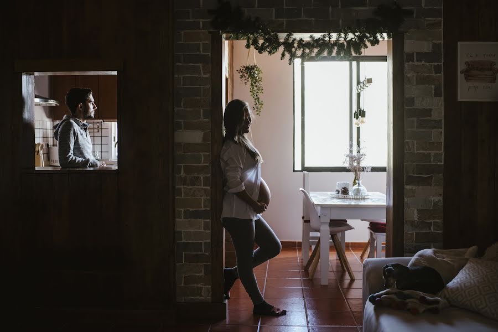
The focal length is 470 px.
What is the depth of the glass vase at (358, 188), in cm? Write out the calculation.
Opposite edges: (356, 180), (356, 197)
Physical span ≈ 17.9 cm
Span in the image = 197 − 180 = 17 px
Distance from the camera = focal length × physical span ÷ span in the image = 470 × 17.9 ÷ 17 = 494.9 cm
